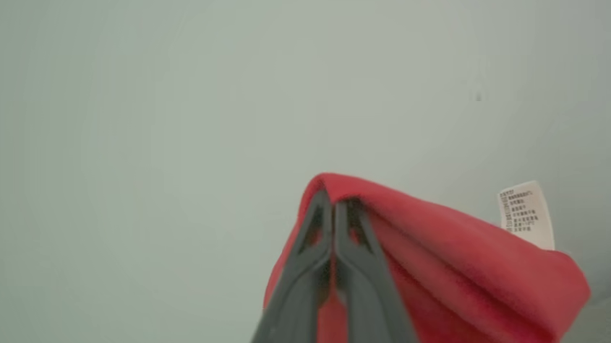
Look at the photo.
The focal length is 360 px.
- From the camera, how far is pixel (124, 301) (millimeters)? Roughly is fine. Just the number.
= 449
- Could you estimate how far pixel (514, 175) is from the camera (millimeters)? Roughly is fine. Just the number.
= 398
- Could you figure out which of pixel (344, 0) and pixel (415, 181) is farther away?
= pixel (415, 181)
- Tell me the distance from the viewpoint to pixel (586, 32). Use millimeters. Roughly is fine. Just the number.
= 346
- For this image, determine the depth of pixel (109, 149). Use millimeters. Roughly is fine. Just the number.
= 388
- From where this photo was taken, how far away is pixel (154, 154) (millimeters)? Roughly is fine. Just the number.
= 390
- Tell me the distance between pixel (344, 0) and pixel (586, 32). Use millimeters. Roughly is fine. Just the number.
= 259
